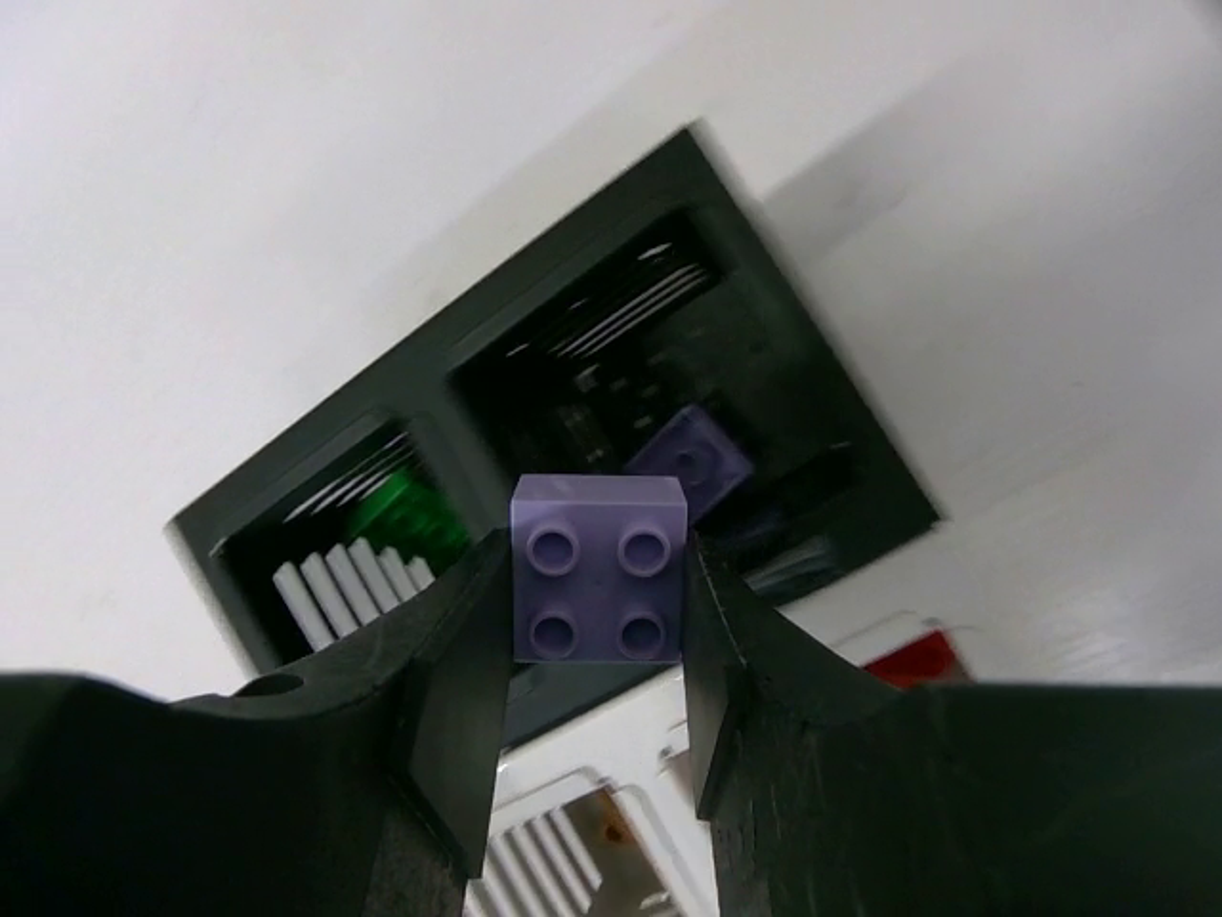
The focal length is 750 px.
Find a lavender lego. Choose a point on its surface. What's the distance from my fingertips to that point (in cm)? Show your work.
Where the fingertips would meet: pixel (598, 549), depth ≈ 14.9 cm
Lavender lego: pixel (600, 543), depth ≈ 14.3 cm
Ahead = object depth − fingertip depth = 14.3 − 14.9 = -0.6 cm
Right of the fingertips ≈ 0.1 cm
Down from the fingertips ≈ -0.2 cm
Total distance = √(ahead² + right² + down²) = √((-0.6)² + 0.1² + (-0.2)²) = 0.6 cm
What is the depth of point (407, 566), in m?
0.283
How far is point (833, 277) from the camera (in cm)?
28.6
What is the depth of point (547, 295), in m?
0.181
